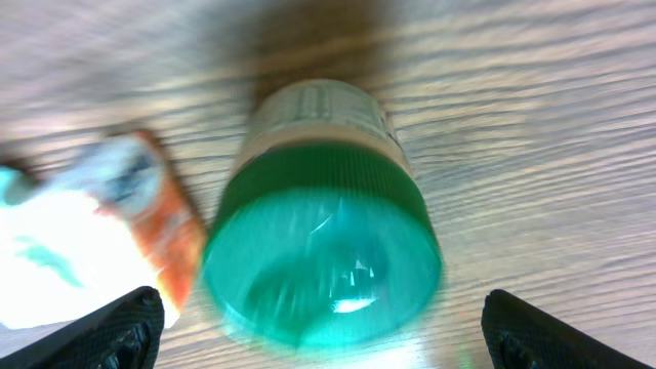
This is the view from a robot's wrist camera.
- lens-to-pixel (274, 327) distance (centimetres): 9.3
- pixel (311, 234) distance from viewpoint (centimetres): 7.9
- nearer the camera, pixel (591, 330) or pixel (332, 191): pixel (332, 191)
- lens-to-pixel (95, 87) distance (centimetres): 14.2
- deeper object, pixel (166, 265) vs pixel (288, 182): pixel (166, 265)
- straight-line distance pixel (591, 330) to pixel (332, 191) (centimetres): 28.6
